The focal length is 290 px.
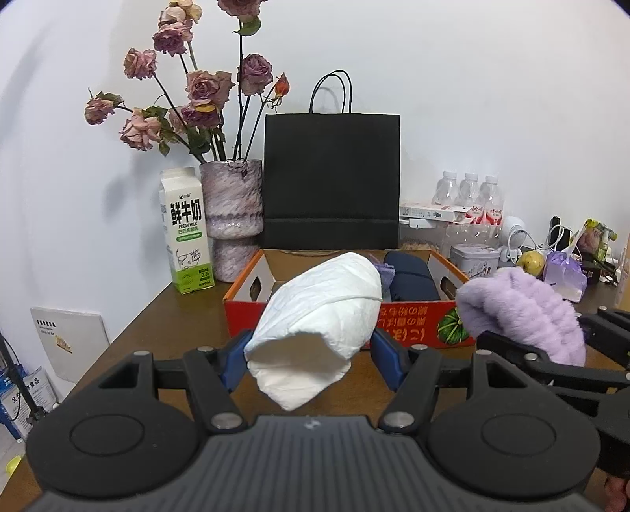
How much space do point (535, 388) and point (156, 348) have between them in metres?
0.411

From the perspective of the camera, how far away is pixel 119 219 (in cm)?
64.3

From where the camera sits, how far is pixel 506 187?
0.634m

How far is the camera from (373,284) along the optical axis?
16.6cm

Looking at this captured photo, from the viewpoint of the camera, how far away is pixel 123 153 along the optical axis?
23.31 inches

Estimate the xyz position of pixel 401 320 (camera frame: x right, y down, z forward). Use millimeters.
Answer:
(102, 67, 330)

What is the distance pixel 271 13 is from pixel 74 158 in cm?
65.0

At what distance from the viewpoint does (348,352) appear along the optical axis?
0.125 metres

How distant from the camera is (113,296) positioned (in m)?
0.708

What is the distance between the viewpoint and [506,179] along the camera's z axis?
62.8cm

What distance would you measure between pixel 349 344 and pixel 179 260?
461 mm

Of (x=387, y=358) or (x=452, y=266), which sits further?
(x=452, y=266)

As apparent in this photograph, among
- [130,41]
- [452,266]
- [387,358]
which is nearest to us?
[387,358]

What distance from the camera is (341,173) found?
20.48 inches

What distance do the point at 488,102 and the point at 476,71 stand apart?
0.087m

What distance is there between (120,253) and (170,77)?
1.548 feet

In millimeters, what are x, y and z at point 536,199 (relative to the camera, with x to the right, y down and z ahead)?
(627, -179, 642)

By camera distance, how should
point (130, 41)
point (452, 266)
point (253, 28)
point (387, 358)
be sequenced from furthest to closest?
1. point (130, 41)
2. point (452, 266)
3. point (253, 28)
4. point (387, 358)

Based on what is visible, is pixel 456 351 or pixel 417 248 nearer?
pixel 456 351

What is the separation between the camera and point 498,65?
0.529m

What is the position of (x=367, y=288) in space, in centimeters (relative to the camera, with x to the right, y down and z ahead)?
(2.9, 1.4, 15.8)

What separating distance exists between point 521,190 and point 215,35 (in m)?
0.877

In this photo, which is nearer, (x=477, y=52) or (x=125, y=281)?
(x=477, y=52)
